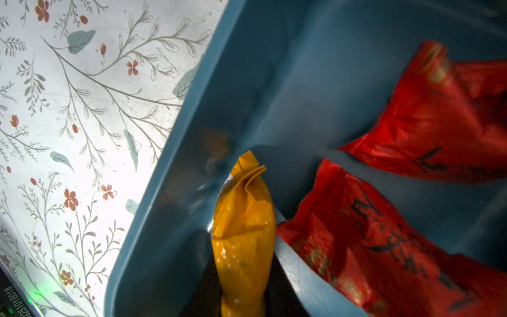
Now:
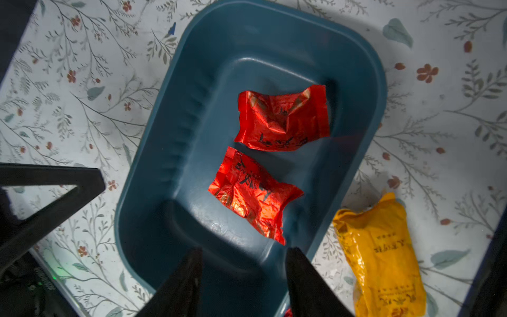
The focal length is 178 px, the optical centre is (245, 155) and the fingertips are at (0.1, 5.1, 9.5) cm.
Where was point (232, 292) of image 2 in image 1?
out of view
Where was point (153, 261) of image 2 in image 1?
out of view
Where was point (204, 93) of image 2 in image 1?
[284, 52]
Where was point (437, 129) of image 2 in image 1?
out of view
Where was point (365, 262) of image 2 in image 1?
out of view
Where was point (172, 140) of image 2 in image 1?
[218, 135]
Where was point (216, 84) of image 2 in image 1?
[304, 35]
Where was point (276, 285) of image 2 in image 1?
out of view
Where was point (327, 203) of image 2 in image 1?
out of view
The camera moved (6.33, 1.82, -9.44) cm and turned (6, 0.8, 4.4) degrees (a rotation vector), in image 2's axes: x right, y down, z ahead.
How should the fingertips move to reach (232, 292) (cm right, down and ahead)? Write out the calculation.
In image 1: out of view, so can't triangulate
Estimated depth ≈ 18.7 cm
Right of the camera ≈ -1.4 cm
Down from the camera ≈ 13.5 cm
From the fingertips = (right, down, depth) - fingertips = (-1.4, 13.5, 18.7) - (0.1, 5.1, 9.5) = (-1.5, 8.4, 9.2) cm
Is that point where the fingertips would close? no
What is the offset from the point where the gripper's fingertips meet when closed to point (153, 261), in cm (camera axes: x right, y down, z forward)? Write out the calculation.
In image 1: out of view, so can't triangulate
Estimated depth ≈ 17.0 cm
Right of the camera ≈ -8.8 cm
Down from the camera ≈ 9.5 cm
From the fingertips = (right, down, depth) - fingertips = (-8.8, 9.5, 17.0) - (0.1, 5.1, 9.5) = (-8.9, 4.4, 7.5) cm
Is that point where the fingertips would close? no
